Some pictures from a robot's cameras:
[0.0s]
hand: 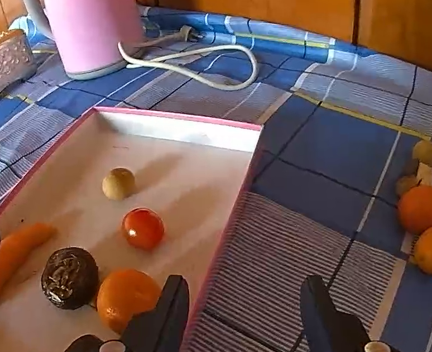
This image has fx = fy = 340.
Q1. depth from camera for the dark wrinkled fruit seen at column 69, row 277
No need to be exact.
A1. 202mm

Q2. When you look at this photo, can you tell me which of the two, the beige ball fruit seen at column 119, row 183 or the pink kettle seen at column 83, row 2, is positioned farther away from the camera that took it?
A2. the pink kettle

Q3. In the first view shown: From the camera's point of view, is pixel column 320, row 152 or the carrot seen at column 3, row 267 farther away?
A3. pixel column 320, row 152

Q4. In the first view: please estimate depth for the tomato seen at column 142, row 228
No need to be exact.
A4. 231mm

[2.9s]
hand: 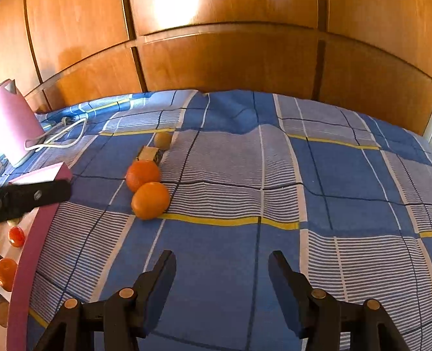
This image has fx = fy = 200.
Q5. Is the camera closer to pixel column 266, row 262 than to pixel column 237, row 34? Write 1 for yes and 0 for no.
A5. 1

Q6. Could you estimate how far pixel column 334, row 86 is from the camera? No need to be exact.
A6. 345mm

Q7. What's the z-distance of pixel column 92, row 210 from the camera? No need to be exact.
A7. 202mm

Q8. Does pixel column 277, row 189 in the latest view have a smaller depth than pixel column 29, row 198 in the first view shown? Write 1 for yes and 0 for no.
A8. 1

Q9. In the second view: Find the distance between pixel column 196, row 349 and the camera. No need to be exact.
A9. 97mm

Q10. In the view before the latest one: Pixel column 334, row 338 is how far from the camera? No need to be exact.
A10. 77mm

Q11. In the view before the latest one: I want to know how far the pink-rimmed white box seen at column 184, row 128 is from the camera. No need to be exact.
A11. 323mm

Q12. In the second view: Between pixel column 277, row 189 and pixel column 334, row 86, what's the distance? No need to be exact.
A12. 323mm

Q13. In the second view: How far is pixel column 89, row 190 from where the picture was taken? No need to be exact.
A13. 229mm

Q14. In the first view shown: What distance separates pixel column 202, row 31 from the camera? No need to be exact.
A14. 566mm

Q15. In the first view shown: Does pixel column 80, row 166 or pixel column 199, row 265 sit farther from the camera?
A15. pixel column 80, row 166

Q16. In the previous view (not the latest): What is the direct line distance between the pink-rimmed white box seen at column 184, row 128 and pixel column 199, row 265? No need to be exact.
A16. 142mm

